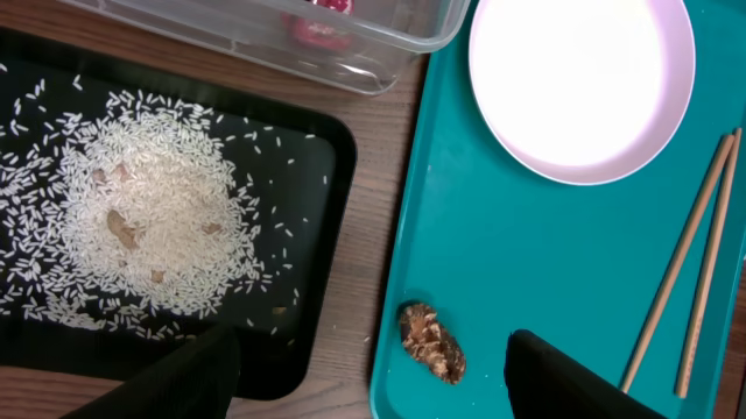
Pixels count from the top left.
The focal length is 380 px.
- To come at the chopstick @ (726, 185) from its side facing the gripper, should you approach it from its left or right, in the camera's view?
= left
- With the gripper at the image centre, which of its sides is less likely to bump the black tray @ (50, 347), left or right?
= right
- If the camera image were accidentally flipped horizontally once, which side of the gripper would the chopstick @ (726, 185) be on, right or left?
= left
